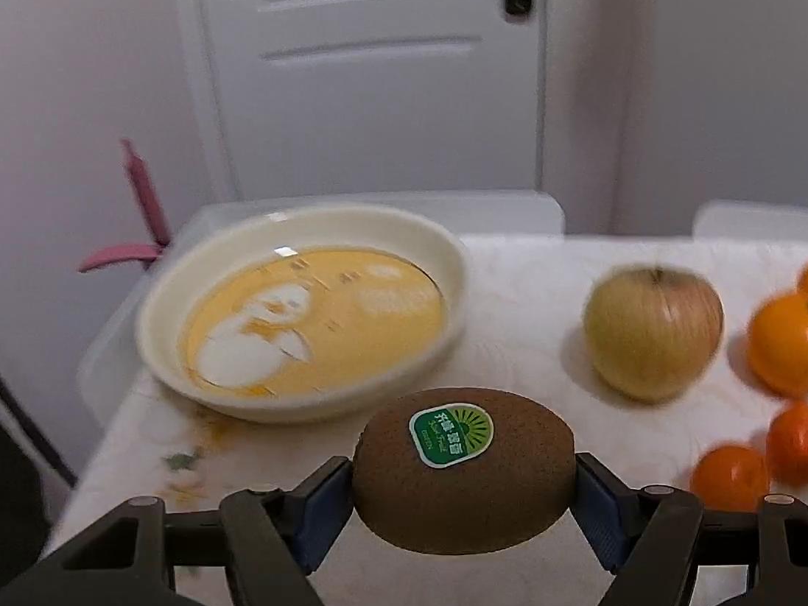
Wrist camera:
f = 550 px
If some code reports x(the kiwi) < x(the tangerine at 795,338) for this photo, which way across the image, left or right, does its x-axis run?
(A) left (B) right
B
Trimming a strip off just one side edge, which side, left or right, would you crop to cut out the tangerine at 795,338 but keep the kiwi?
(A) right (B) left
A
Does `assert z(the tangerine at 795,338) >= z(the kiwi)` pass, with z the distance along the camera's optical axis?
(A) no (B) yes
B
Applying a synthetic depth-of-field filter focused right near the lens, which would lose more detail, the kiwi or the tangerine at 795,338?
(A) the kiwi (B) the tangerine
B
